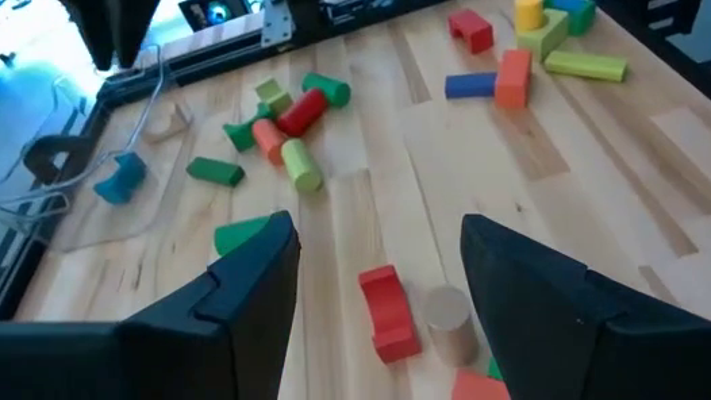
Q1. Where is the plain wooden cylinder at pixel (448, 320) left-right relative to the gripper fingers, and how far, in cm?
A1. Roughly 5.6 cm to the right.

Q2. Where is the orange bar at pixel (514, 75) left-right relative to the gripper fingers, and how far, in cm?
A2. Roughly 16.7 cm to the right.

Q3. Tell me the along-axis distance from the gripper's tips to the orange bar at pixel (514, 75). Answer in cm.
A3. About 35.4 cm.

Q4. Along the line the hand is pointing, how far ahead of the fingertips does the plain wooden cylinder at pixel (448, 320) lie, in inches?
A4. The plain wooden cylinder at pixel (448, 320) is 4.7 in ahead.

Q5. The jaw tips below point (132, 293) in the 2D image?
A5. No.

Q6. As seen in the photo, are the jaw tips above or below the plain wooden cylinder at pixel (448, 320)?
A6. In the photo, the jaw tips are above the plain wooden cylinder at pixel (448, 320).

